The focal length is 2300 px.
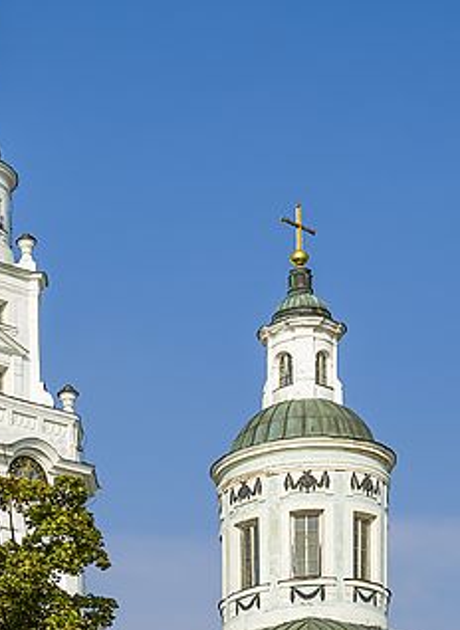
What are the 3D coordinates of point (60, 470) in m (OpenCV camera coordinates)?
(-5.00, 4.59, 67.63)

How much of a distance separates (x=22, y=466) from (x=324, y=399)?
9.92 metres

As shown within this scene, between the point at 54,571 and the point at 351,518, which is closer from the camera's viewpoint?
the point at 54,571

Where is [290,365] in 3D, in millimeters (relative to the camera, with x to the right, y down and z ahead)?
(1645, 1376, 62504)

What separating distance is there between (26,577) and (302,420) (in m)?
23.4

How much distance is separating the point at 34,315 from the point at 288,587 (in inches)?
629

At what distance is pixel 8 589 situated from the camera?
37.5 m

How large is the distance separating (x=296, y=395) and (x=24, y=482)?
23.6m

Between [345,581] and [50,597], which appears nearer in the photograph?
[50,597]

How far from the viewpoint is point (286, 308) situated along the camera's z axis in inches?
2478

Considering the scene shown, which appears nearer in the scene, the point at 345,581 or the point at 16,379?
the point at 345,581

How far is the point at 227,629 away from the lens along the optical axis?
60.2 meters

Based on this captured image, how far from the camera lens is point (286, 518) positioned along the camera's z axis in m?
59.8

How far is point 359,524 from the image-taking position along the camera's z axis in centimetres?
6016

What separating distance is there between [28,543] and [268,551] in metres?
22.1

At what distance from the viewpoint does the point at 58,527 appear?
38218 millimetres

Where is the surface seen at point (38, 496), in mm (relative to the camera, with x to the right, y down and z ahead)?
(-3243, 3075, 38815)

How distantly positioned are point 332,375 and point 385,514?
14.3ft

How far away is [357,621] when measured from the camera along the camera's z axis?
2315 inches

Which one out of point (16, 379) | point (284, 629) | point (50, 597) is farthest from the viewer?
point (16, 379)

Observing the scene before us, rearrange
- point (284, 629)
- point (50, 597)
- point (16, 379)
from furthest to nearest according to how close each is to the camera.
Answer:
point (16, 379)
point (284, 629)
point (50, 597)

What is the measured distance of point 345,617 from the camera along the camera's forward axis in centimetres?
5860

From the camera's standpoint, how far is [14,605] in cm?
3771
